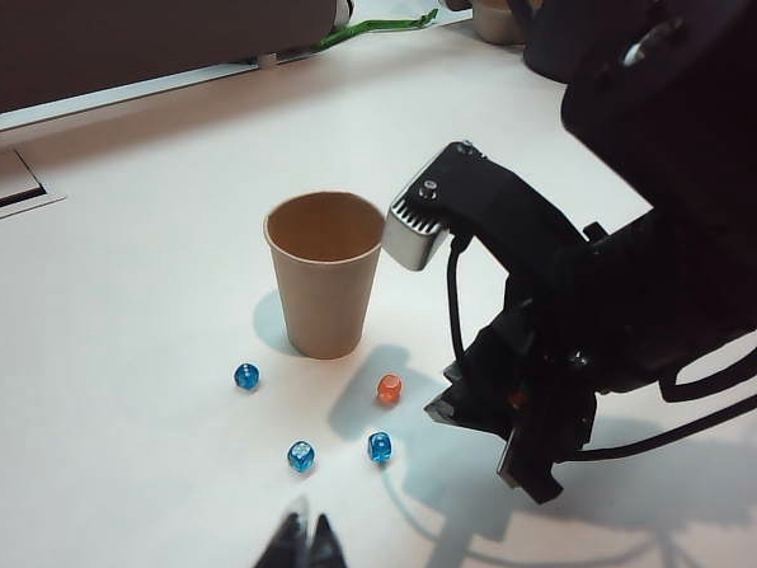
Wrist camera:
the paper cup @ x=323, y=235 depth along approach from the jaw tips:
11.6 inches.
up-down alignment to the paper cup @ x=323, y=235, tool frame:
Down: 2.6 inches.
